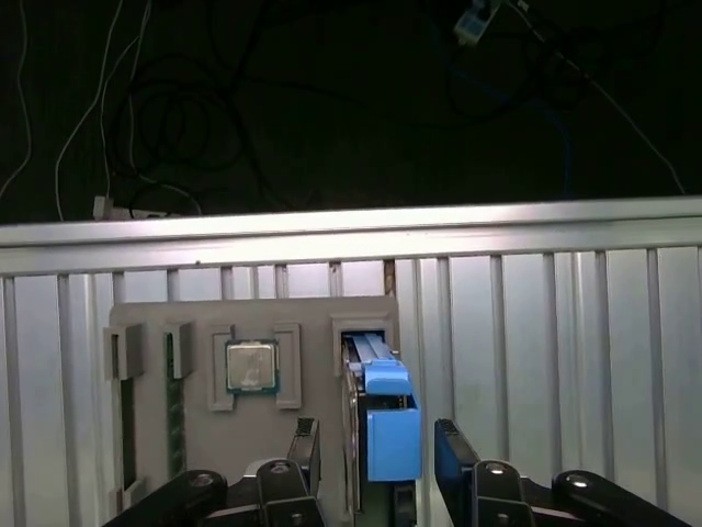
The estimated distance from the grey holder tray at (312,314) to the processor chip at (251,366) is 5 cm.
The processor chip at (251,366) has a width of 4 cm.
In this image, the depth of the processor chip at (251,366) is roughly 29 cm.
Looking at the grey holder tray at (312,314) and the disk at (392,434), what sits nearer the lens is the disk.
